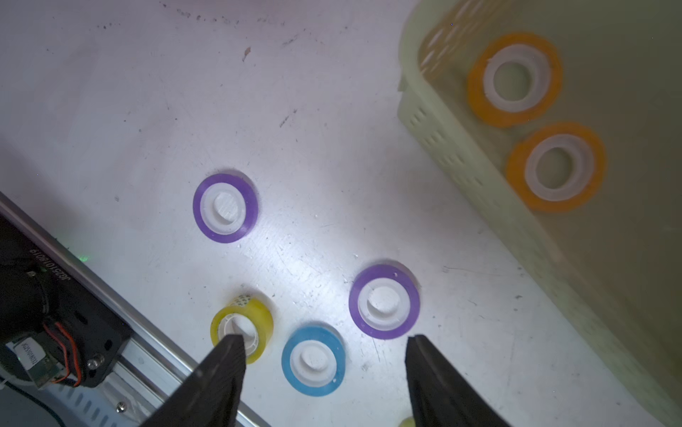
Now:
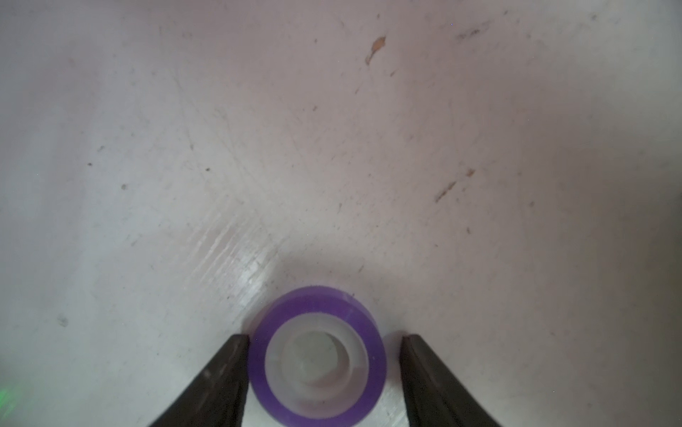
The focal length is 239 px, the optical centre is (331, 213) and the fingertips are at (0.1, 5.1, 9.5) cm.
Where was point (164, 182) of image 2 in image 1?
[158, 127]
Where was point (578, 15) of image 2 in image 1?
[339, 27]
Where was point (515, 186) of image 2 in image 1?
[317, 116]
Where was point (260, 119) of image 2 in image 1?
[197, 92]
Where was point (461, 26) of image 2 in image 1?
[284, 38]
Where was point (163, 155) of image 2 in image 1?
[156, 113]
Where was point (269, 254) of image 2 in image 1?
[206, 158]
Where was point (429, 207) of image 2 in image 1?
[277, 130]
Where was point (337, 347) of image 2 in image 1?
[238, 201]
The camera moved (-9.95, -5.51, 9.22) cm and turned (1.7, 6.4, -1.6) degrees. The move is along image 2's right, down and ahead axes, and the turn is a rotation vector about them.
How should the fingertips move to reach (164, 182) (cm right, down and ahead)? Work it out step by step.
In image 1: (158, 127)
Lens distortion: small, but non-square pixels can throw off triangulation
Estimated depth ≈ 9.2 cm
Right of the camera = (x − centre x) × depth ÷ focal length = (164 − 331) × 9.2 ÷ 239 = -6.4 cm
Down from the camera = (y − centre y) × depth ÷ focal length = (182 − 213) × 9.2 ÷ 239 = -1.2 cm
Offset = (right, down, depth) − fingertips = (-6.4, -1.2, 9.2) − (0.1, 5.1, 9.5) = (-6.5, -6.3, -0.3) cm
Between the fingers? no
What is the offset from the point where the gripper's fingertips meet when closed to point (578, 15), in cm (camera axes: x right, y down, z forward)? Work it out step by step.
In image 1: (339, 27)
Lens distortion: small
With the camera's turn undone = (339, 27) rotated by (-1.7, -6.4, 1.6) degrees = (317, 38)
Parallax in x = 317 − 578 = -261 px
Pixels from centre = 317 − 331 = -14 px
Depth = (focal length × move right − pixels from centre × move ahead) ÷ parallax = (239 × (-9.95) − (-14) × 9.22) ÷ (-261) = (-2378.05 − (-129.08)) ÷ (-261) = -2248.97 ÷ (-261) = 8.6 cm
Right of the camera ≈ 9.0 cm
Down from the camera ≈ -6.6 cm
Offset = (right, down, depth) − fingertips = (9.0, -6.6, 8.6) − (0.1, 5.1, 9.5) = (8.9, -11.7, -0.9) cm
Between the fingers? no
